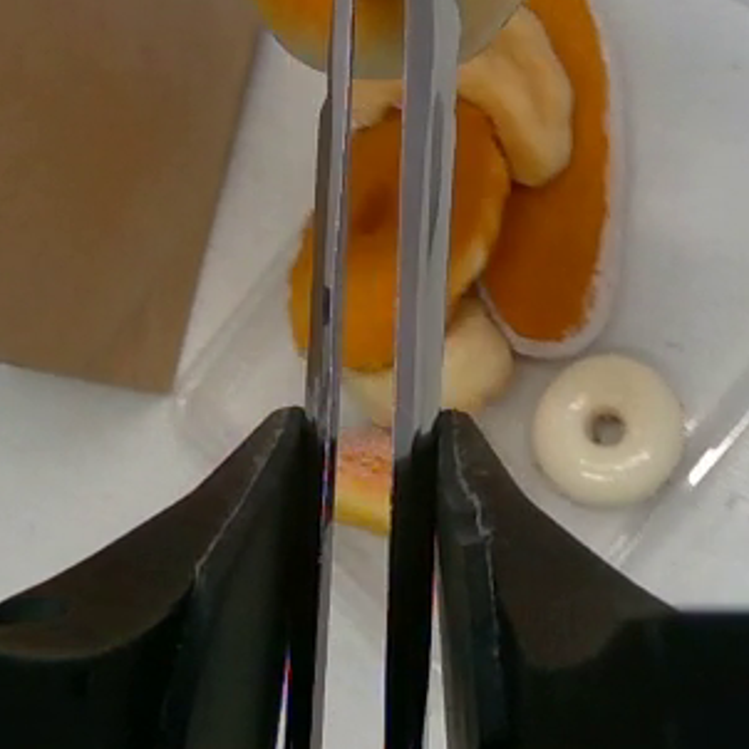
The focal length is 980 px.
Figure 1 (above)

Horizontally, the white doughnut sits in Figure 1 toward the right.
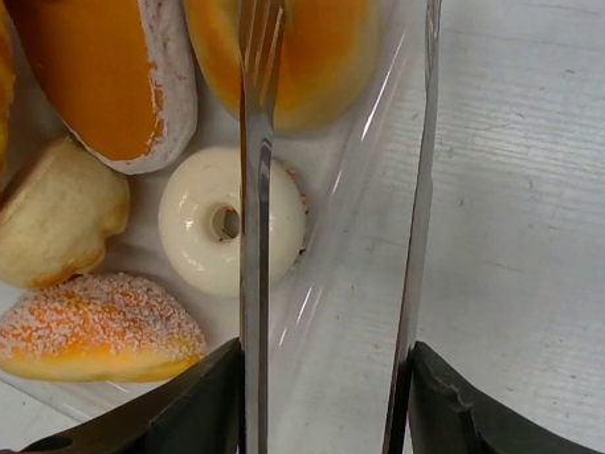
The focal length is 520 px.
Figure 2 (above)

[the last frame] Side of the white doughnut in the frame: left.
